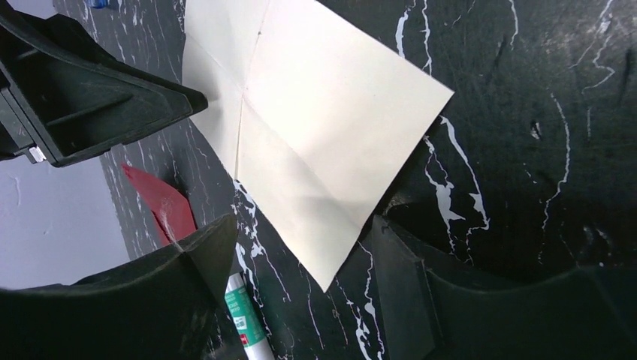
The red envelope sideways from the fingers: how far?
a) 166 millimeters to the right b) 166 millimeters to the left
Answer: b)
